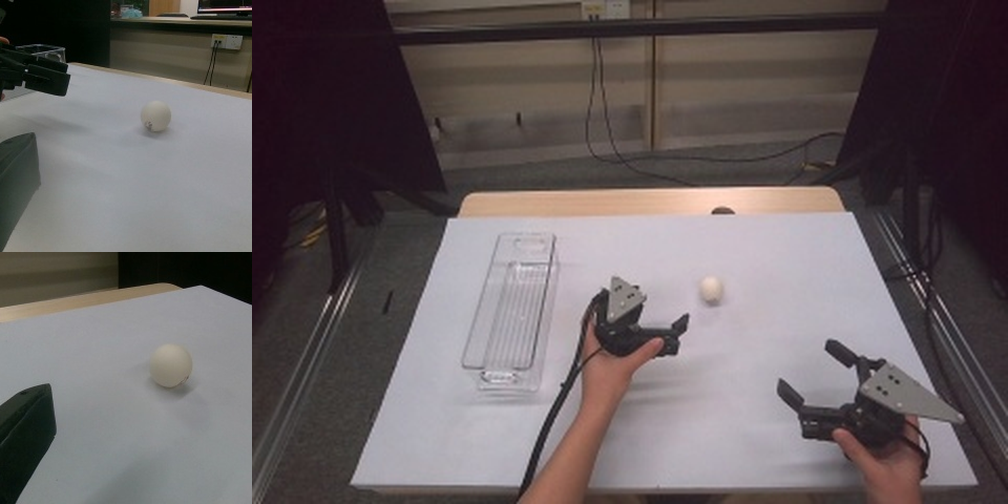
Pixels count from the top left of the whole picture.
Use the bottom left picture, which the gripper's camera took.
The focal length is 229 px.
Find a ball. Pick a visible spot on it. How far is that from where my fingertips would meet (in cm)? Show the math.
Where the fingertips would meet: pixel (157, 393), depth ≈ 11.4 cm
Ball: pixel (170, 364), depth ≈ 19.3 cm
Forward = object depth − fingertip depth = 19.3 − 11.4 = 7.9 cm
Right of the fingertips ≈ 1.8 cm
Down from the fingertips ≈ -1.9 cm
Distance = √(forward² + right² + down²) = √(7.9² + 1.8² + (-1.9)²) = 8.3 cm
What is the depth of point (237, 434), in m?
0.18
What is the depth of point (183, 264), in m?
1.04
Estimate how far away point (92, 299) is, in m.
0.42
